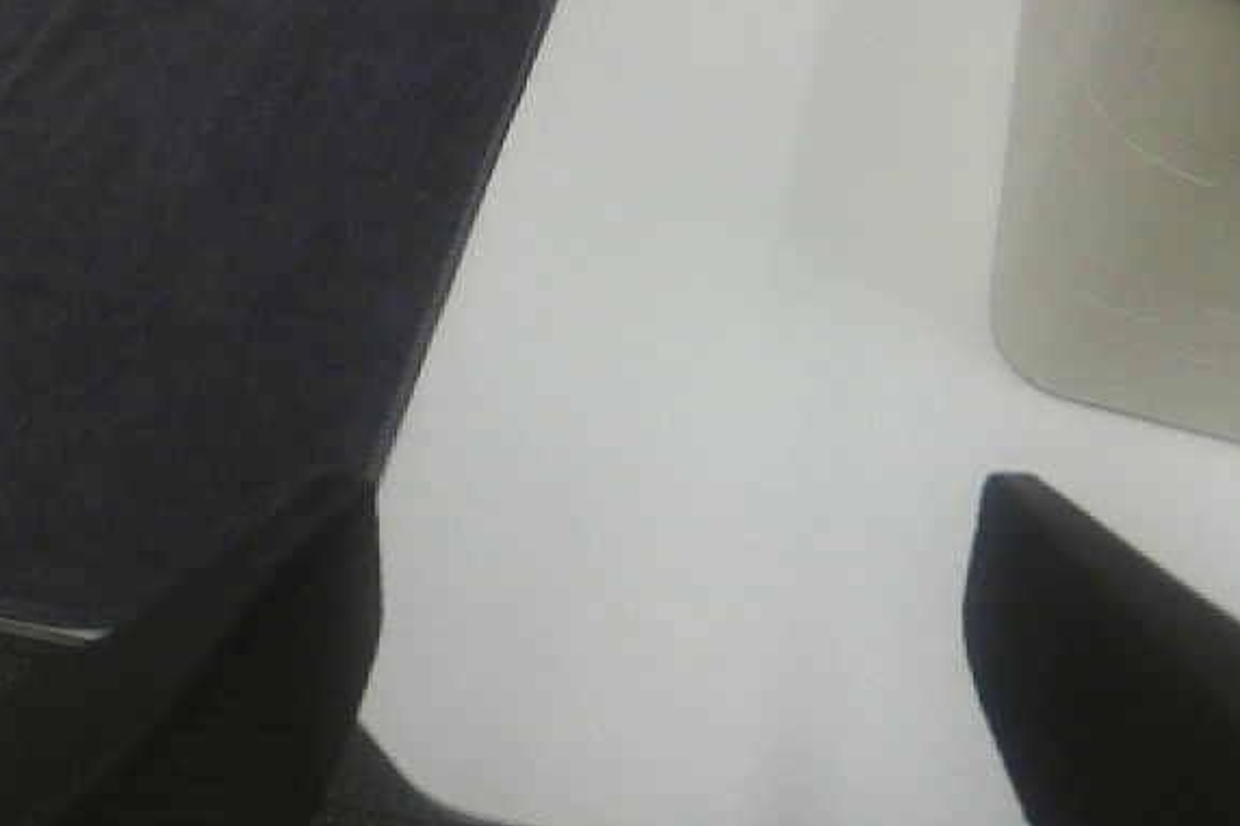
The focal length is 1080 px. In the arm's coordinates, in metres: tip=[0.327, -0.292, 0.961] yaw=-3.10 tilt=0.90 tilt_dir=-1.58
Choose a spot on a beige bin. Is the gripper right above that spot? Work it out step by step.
Beige bin: pixel (1182, 285)
Where the gripper would land: (611, 782)
Gap right in the image ≈ 0.162 m
Gap up in the image ≈ 0.122 m
Image right, in the arm's axes = (cos(yaw), sin(yaw)) = (cos(-3.10), sin(-3.10)) = (-0.999, -0.042)
Image up, in the arm's axes = (-sin(yaw), cos(yaw)) = (0.042, -0.999)
Move = gap right × image right + gap up × image up = 0.162 × (-0.999, -0.042) + 0.122 × (0.042, -0.999) = (-0.157, -0.129) m
New position = tip + move = (0.327, -0.292) + (-0.157, -0.129) = (0.170, -0.421) m
Length of the move = √((-0.157)² + (-0.129)²) = 0.203 m
Lined up (within 0.02 m)? 0.203 ≥ 0.02, so no
